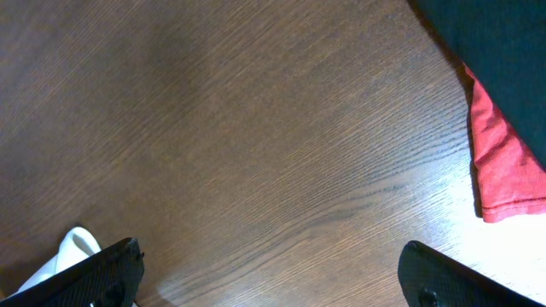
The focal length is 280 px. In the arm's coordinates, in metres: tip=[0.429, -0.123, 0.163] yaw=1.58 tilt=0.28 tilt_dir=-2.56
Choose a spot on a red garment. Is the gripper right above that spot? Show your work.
Red garment: pixel (510, 173)
Going straight down, the gripper lands at: (299, 156)
Offset right in the image ~ 0.174 m
Offset up in the image ~ -0.007 m
Image right, in the arm's axes = (cos(yaw), sin(yaw)) = (cos(1.58), sin(1.58)) = (-0.009, 1.000)
Image up, in the arm's axes = (-sin(yaw), cos(yaw)) = (-1.000, -0.009)
Move = offset right * image right + offset up * image up = 0.174 * (-0.009, 1.000) + (-0.007) * (-1.000, -0.009) = (0.005, 0.174) m
New position = tip + move = (0.429, -0.123) + (0.005, 0.174) = (0.434, 0.051) m
Distance to move = sqrt(0.005**2 + 0.174**2) = 0.174 m
Lined up (within 0.02 m)? 0.174 >= 0.02, so no
